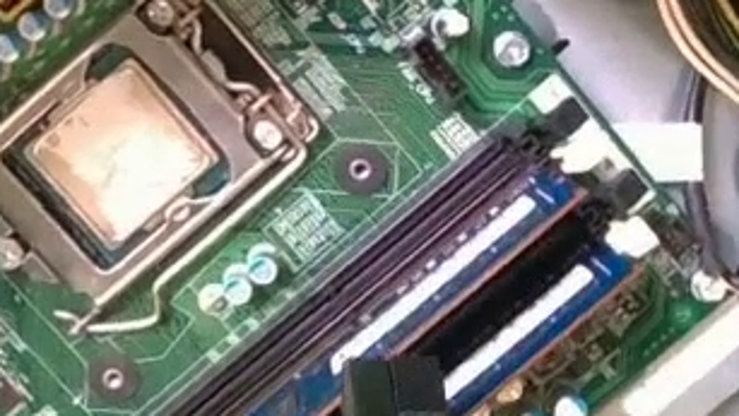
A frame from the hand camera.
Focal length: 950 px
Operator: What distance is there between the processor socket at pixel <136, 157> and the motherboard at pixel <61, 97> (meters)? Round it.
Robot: Estimated: 0.02 m.
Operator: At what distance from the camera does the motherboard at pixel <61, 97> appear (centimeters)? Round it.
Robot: Around 21 cm.
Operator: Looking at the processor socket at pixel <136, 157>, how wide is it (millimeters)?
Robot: 67 mm wide.
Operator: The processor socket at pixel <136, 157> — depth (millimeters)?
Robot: About 209 mm.
